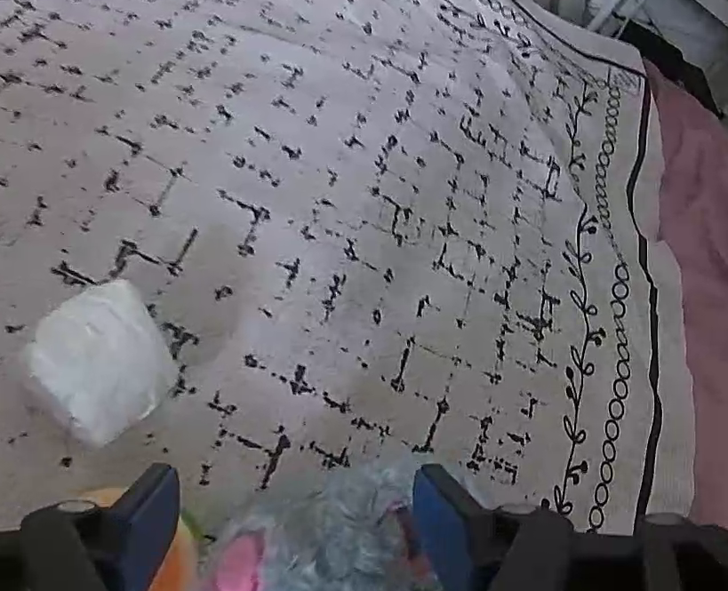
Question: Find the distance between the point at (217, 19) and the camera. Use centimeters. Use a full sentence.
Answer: Relative to the camera, the point at (217, 19) sits at a depth of 33.3 cm.

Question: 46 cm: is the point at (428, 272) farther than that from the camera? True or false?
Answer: False

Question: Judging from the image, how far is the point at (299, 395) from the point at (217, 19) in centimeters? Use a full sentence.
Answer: Measured point to point, the point at (299, 395) and the point at (217, 19) are 22.1 cm apart.

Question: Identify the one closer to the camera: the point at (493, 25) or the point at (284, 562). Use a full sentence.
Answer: The point at (493, 25) and the point at (284, 562) differ in depth, and the closer of them is the point at (284, 562).

